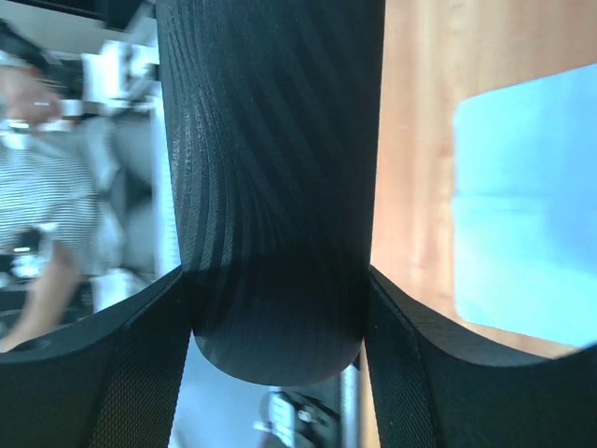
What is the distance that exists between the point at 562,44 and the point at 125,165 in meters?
0.922

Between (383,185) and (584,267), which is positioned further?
(383,185)

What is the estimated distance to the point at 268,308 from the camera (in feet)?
0.396

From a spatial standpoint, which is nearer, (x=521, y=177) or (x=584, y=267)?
(x=584, y=267)

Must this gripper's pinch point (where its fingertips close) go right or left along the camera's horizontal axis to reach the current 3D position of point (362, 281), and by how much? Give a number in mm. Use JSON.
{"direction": "right", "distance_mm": 27}

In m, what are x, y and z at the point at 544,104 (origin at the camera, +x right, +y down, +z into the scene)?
(0.125, -0.061, 0.204)

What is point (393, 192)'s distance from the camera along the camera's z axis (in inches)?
11.52

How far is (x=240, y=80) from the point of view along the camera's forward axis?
0.098 metres

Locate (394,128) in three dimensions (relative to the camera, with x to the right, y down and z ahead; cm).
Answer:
(6.9, -6.9, 28.9)

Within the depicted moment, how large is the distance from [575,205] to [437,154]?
86 mm

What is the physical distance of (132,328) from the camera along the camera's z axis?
9.0 centimetres

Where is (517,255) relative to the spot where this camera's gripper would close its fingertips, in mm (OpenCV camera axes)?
(127, -2, 70)

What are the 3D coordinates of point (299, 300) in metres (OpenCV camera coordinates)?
(0.000, 0.023, 0.120)

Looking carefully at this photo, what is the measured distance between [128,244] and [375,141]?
0.955 metres

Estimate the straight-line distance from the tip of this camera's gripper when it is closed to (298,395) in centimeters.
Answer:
29.8

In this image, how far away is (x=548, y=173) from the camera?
0.669 feet

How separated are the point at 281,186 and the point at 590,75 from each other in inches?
6.79

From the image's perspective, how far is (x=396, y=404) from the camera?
0.098 m

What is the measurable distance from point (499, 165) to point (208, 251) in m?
0.181

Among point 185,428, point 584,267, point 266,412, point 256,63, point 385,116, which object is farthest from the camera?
point 185,428

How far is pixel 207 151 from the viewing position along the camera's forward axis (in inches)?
4.18

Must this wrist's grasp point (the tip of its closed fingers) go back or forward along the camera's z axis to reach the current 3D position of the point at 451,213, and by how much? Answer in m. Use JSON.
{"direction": "forward", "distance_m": 0.103}

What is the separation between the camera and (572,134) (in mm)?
194

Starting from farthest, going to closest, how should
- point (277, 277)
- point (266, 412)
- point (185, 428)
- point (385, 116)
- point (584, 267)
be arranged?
point (185, 428)
point (266, 412)
point (385, 116)
point (584, 267)
point (277, 277)

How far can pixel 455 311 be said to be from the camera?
25.4cm

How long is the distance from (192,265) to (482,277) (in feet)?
0.602
